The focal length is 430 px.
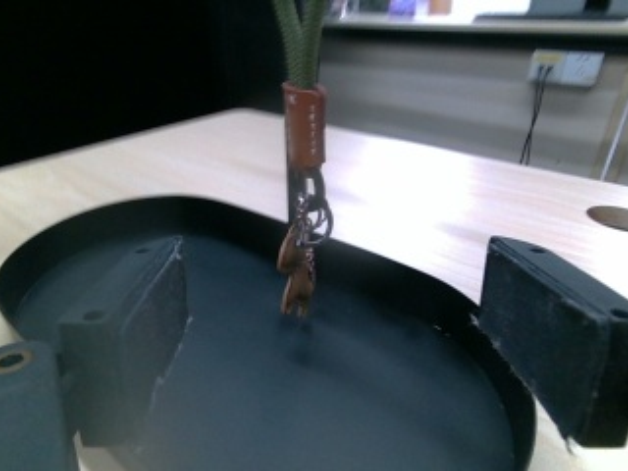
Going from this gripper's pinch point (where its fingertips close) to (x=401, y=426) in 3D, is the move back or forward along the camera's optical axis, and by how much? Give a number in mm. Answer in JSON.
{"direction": "forward", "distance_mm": 66}

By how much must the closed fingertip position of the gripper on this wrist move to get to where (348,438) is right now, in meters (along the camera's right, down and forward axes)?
(0.010, 0.077, 0.062)

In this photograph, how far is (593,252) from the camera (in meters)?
0.309

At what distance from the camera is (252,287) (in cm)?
26.5

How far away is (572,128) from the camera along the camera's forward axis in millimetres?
1226

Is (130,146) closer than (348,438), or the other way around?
(348,438)

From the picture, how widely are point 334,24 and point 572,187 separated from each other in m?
1.424

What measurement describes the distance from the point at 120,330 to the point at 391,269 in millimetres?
185

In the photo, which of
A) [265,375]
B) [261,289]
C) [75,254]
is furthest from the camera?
[75,254]

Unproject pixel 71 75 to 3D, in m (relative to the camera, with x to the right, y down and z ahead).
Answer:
(-0.493, -0.326, 0.844)

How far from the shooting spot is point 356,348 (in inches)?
8.65

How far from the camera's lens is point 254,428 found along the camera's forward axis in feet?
0.585

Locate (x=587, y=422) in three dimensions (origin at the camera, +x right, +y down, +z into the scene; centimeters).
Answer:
(4.5, 3.1, 7.2)

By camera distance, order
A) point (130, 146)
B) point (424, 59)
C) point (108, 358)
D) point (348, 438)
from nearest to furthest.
1. point (108, 358)
2. point (348, 438)
3. point (130, 146)
4. point (424, 59)

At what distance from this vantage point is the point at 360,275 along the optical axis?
0.826 ft

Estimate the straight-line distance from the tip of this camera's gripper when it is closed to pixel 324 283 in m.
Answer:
0.157

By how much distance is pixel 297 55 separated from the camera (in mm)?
169

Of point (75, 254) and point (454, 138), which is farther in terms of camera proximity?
point (454, 138)

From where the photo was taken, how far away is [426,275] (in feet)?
0.728

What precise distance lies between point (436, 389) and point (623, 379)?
0.447 feet

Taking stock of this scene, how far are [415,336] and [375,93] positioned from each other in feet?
4.932

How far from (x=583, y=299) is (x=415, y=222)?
0.917ft

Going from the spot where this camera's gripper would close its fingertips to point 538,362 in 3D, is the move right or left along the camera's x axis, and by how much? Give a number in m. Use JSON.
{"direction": "right", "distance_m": 0.039}

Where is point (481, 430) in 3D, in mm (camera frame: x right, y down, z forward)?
(69, 80, 177)

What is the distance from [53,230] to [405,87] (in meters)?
1.423

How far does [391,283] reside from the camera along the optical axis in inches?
9.41

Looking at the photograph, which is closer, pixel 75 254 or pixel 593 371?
pixel 593 371
